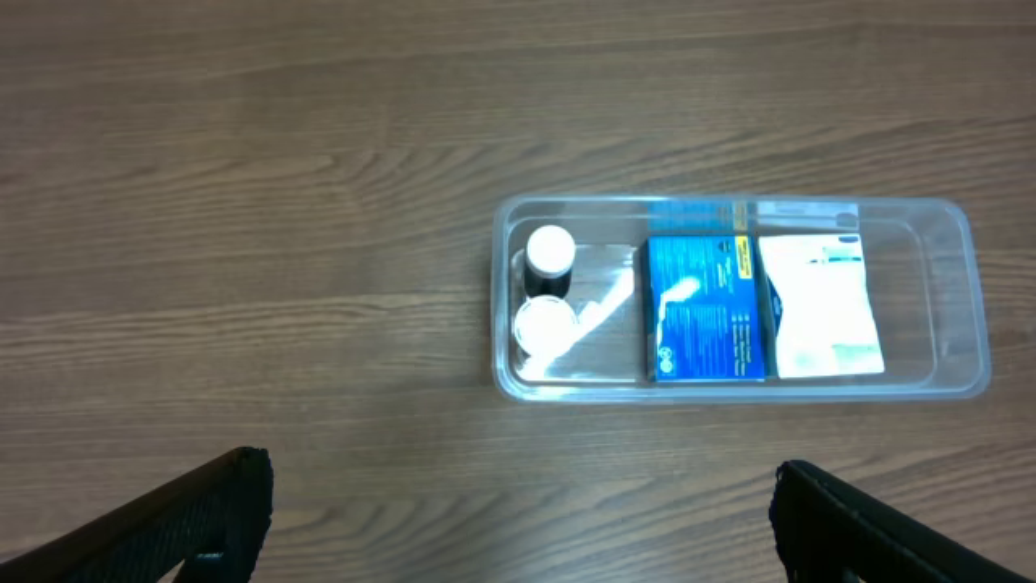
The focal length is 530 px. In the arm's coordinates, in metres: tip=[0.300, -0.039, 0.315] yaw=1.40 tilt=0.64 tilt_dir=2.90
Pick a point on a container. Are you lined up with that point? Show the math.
Container: at (959, 229)
Going straight down, the gripper lands at: (496, 410)
Offset right in the picture ≈ 0.305 m
Offset up in the picture ≈ 0.124 m
Picture right, in the arm's axes = (cos(yaw), sin(yaw)) = (cos(1.40), sin(1.40)) = (0.170, 0.985)
Picture up, in the arm's axes = (-sin(yaw), cos(yaw)) = (-0.985, 0.170)
Move = offset right * picture right + offset up * picture up = 0.305 * (0.170, 0.985) + 0.124 * (-0.985, 0.170) = (-0.070, 0.322) m
New position = tip + move = (0.300, -0.039) + (-0.070, 0.322) = (0.230, 0.283) m
Length of the move = sqrt((-0.070)^2 + 0.322^2) = 0.330 m
Lined up (within 0.02 m)? 0.330 >= 0.02, so no
